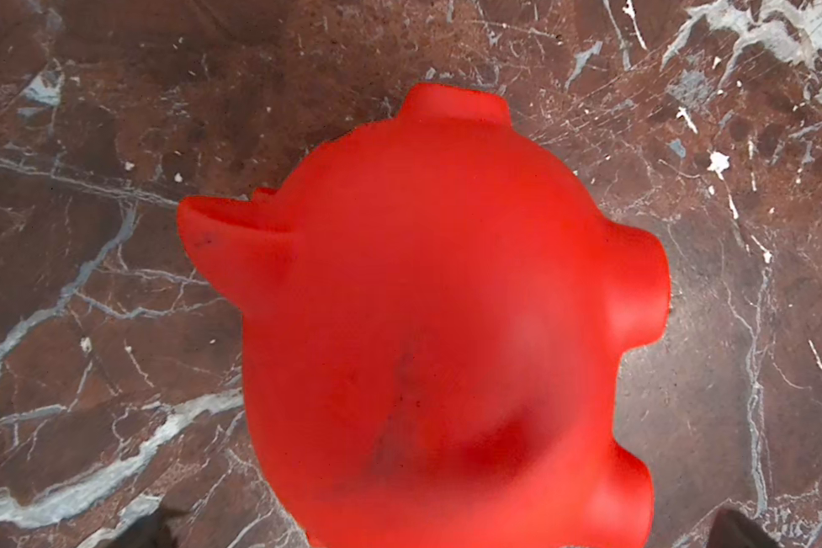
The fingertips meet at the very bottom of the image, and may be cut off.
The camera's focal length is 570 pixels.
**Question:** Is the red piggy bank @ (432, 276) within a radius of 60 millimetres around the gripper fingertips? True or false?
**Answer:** True

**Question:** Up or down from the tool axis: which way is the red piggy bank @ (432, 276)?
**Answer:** Up

